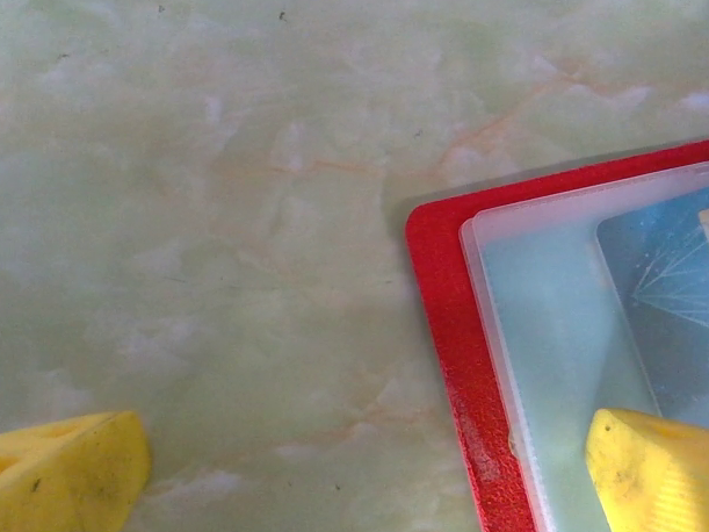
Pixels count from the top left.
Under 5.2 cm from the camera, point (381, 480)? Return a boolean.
False
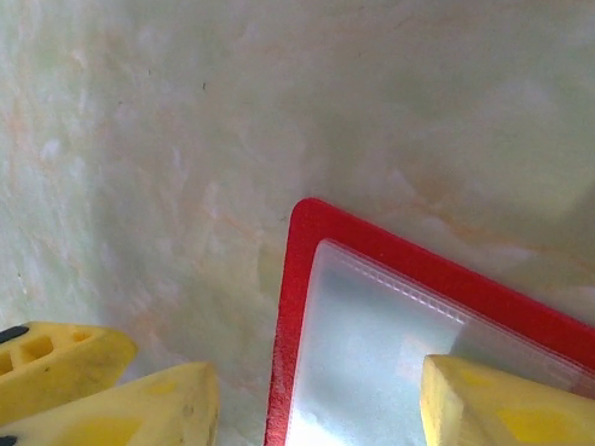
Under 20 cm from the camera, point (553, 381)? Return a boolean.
True
